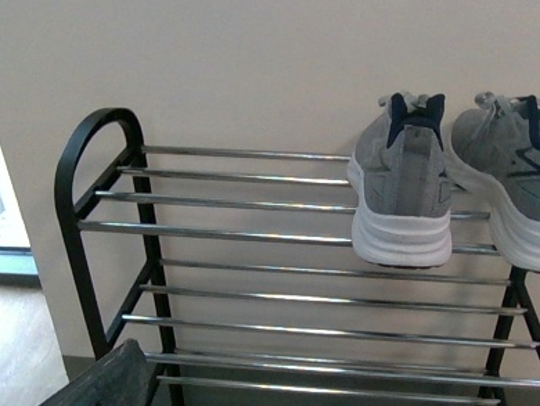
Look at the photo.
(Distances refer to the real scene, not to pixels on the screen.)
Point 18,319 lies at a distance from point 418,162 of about 96.8 cm.
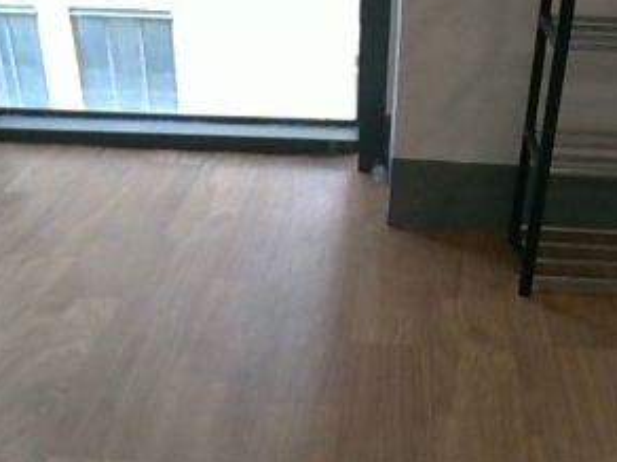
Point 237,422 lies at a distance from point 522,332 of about 40.1 cm.
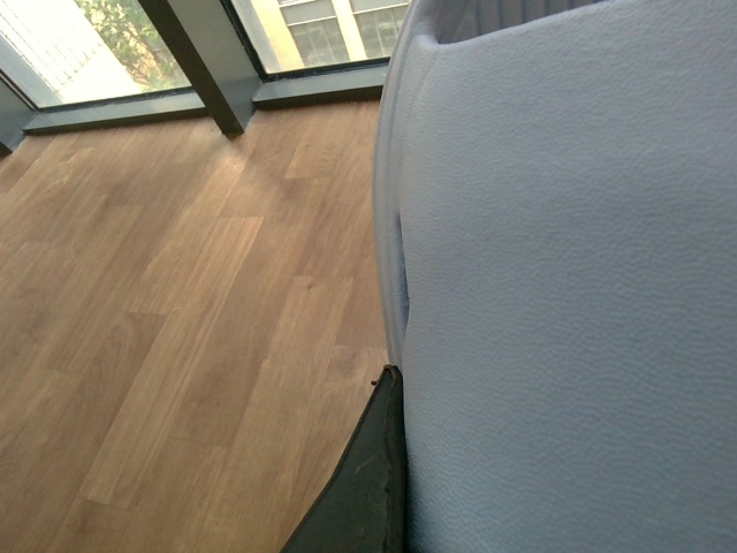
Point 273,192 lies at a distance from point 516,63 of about 101.8 cm.
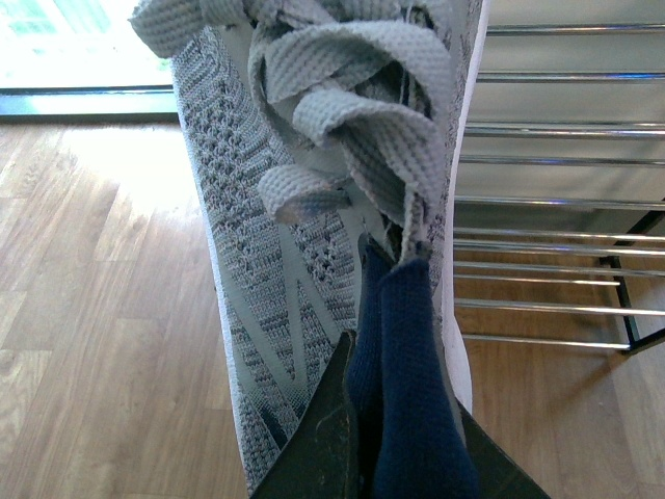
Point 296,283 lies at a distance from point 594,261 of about 76.6 cm.
